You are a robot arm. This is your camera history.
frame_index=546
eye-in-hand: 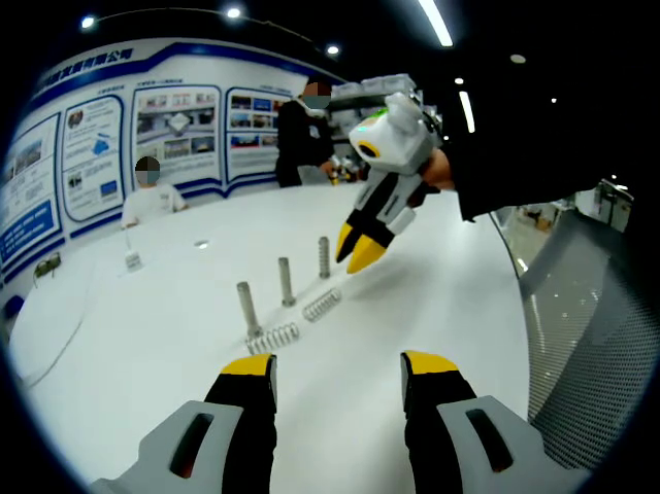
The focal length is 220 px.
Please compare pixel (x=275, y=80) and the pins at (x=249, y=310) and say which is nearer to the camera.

The pins at (x=249, y=310)

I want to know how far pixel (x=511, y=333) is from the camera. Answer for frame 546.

180 millimetres

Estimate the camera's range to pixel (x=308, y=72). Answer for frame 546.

2269 millimetres

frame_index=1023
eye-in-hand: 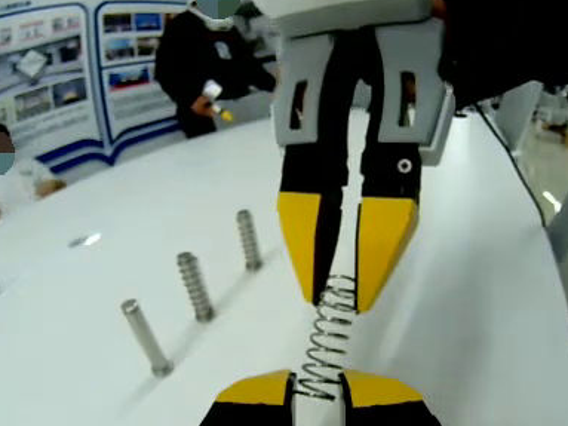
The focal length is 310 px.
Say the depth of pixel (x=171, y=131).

2446 millimetres

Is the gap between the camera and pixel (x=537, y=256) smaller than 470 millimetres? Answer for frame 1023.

Yes

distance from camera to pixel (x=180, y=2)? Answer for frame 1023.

2193 millimetres

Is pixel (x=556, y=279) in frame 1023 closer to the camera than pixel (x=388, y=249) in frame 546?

Yes

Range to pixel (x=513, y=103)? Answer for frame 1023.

934 millimetres

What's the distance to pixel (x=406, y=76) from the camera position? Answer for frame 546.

1698 millimetres

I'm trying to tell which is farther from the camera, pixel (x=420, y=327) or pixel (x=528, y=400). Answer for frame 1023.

Pixel (x=420, y=327)

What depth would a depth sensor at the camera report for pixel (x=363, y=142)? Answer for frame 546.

202 millimetres

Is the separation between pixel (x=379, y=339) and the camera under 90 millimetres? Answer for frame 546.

No

